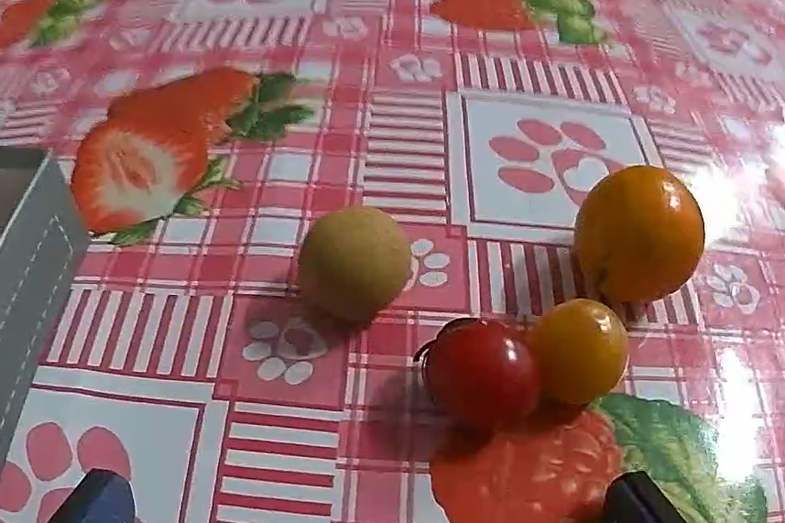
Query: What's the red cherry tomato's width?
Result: Approx. 0.9 in.
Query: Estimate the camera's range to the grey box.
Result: Approx. 4.7 in.
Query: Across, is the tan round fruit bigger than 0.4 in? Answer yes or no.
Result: Yes.
